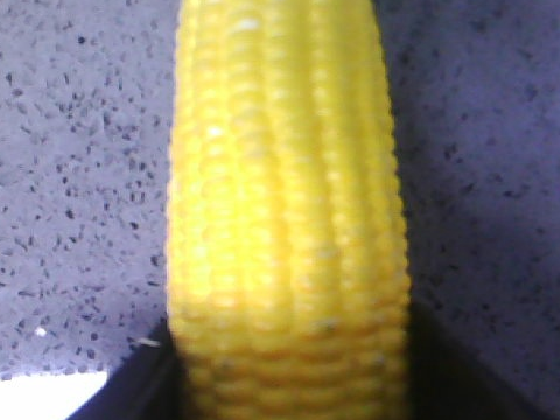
### Is the separation between pixel (231,364) and the camera under 2in?
nope

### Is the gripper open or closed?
The gripper looks open, with its dark fingers apart at the bottom edge.

### Pixel (119,345) and the corn at (285,230): which of them is farther from the lens?
pixel (119,345)

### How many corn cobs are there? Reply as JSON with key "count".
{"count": 1}

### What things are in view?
A yellow corn cob, a speckled greyish-purple surface, dark gripper parts and a white patch at the bottom left are in view.

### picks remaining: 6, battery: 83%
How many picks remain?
6 picks

